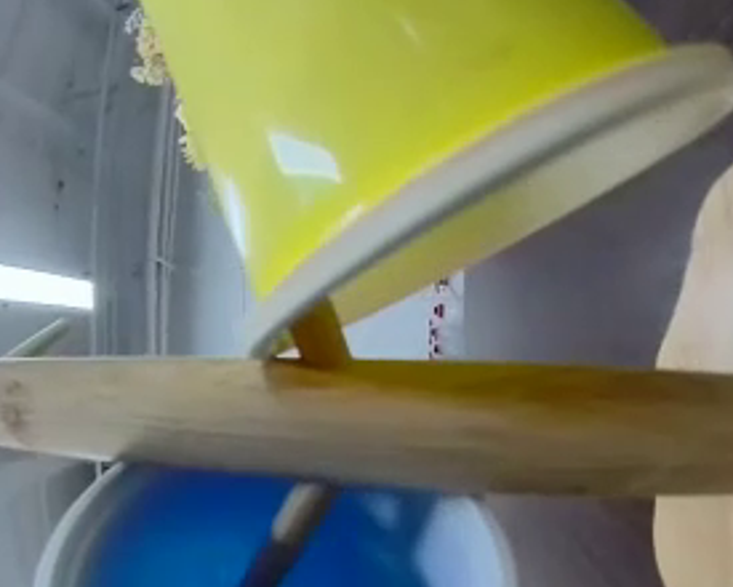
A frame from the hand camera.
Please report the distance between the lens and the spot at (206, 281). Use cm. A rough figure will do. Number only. 343
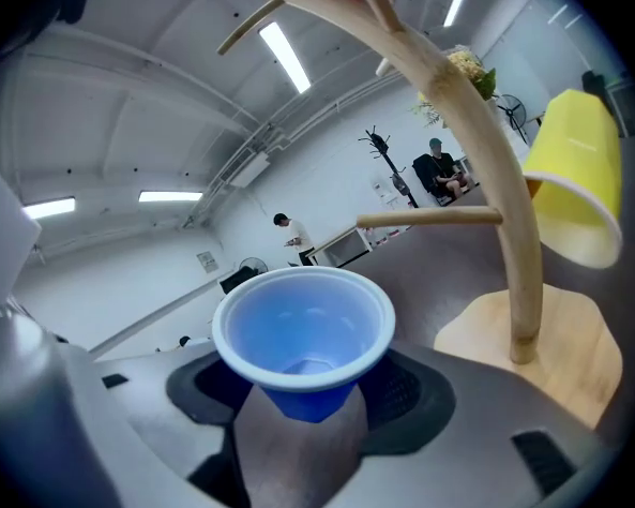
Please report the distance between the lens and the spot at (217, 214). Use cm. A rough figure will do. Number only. 387
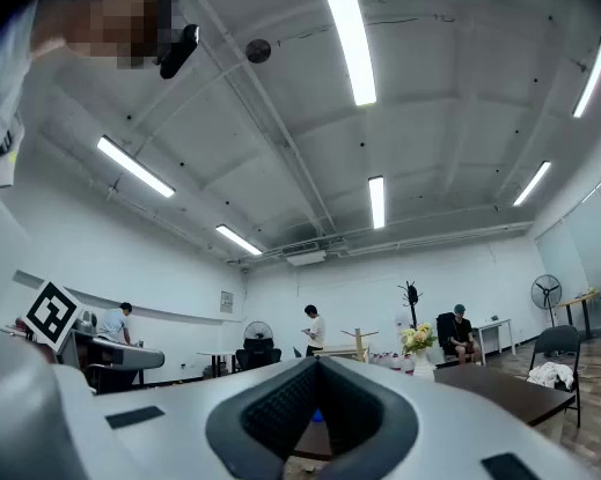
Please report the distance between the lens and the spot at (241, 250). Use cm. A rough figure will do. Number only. 443
